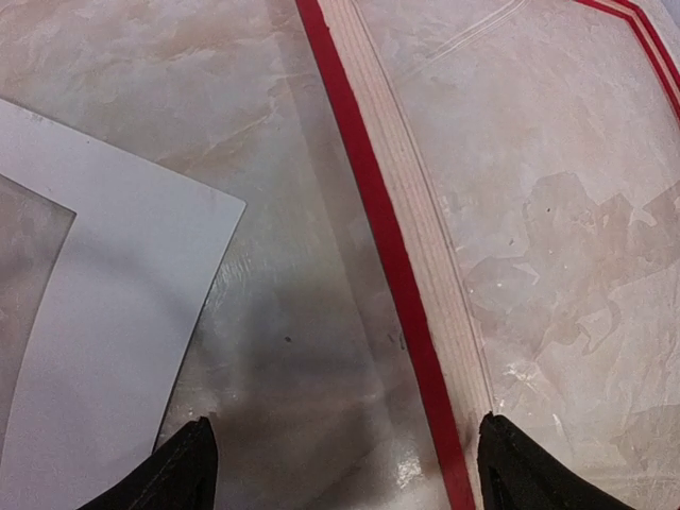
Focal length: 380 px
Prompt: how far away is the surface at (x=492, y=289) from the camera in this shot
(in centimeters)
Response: 13.2cm.

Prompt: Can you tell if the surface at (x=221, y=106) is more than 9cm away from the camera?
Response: Yes.

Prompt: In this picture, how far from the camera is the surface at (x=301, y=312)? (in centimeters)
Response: 11.4cm.

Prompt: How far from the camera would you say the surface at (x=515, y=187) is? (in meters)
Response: 0.143m.

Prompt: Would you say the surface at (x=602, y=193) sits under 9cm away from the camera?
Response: No.

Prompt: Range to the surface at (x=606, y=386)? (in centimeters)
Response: 14.2cm.

